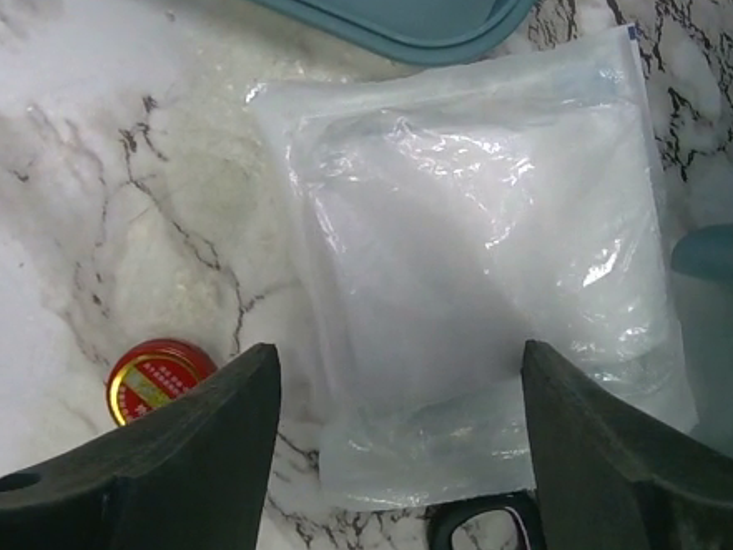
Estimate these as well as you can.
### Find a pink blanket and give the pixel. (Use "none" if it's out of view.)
none

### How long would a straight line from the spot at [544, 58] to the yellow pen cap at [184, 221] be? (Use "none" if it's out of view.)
none

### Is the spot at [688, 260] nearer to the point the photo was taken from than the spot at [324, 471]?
yes

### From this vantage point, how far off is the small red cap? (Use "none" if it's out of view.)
Approximately 16.1 cm.

